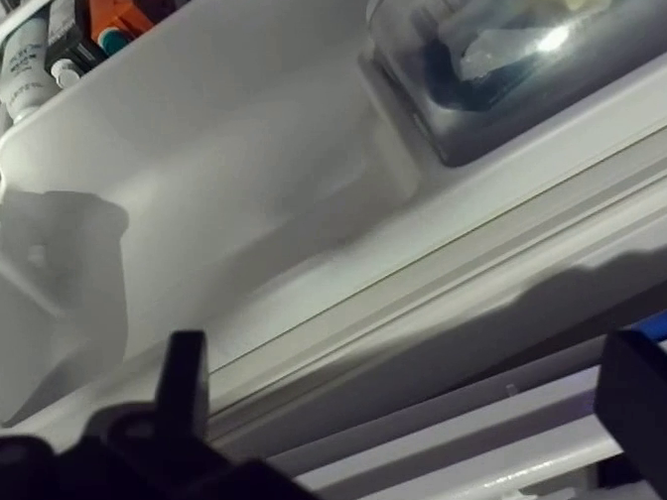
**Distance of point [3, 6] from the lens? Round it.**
about 50 inches

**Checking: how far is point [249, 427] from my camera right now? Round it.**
about 19 inches

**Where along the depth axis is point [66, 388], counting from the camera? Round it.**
about 24 inches

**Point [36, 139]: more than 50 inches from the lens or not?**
no

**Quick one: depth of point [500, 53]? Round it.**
about 19 inches

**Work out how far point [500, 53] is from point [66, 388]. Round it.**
about 17 inches

